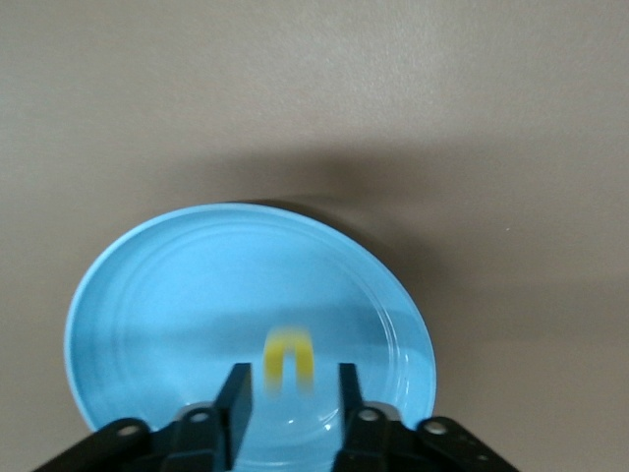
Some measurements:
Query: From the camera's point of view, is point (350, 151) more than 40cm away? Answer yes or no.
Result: no
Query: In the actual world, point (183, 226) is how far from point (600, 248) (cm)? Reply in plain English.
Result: 20.9cm
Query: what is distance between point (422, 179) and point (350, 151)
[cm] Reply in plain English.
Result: Just about 3.8cm.
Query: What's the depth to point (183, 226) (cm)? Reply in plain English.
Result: It's 18.6cm away.
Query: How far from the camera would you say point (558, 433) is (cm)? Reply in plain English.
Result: I'd estimate 22.5cm.
